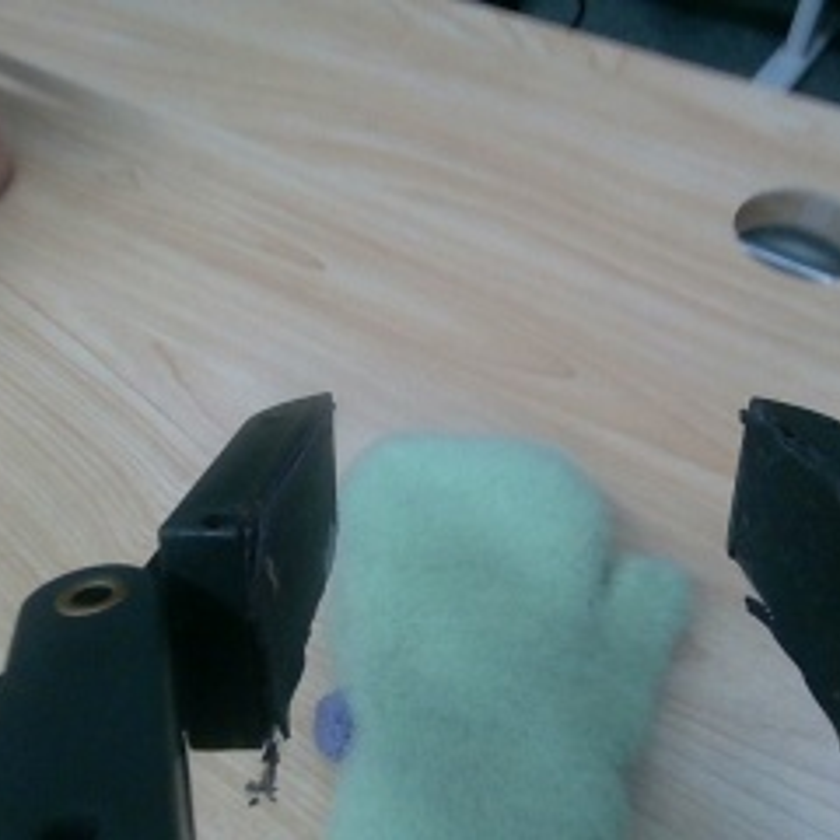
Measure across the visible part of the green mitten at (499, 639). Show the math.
True size ~ 7.8 cm
Edge pixels: (336, 637), (672, 642)
Size in the image = sqrt((672 - 336)**2 + (642 - 637)**2) = 336 px
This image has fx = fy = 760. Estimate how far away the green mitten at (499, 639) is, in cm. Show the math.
Depth = focal length * true size / size in the image = 760 * 7.8 / 336 = 17.6 cm
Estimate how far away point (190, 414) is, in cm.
23.4
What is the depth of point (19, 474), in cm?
22.3
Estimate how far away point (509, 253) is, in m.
0.27
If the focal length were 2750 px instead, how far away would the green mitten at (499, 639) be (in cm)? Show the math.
Depth = focal length * true size / size in the image = 2750 * 7.8 / 336 = 63.8 cm
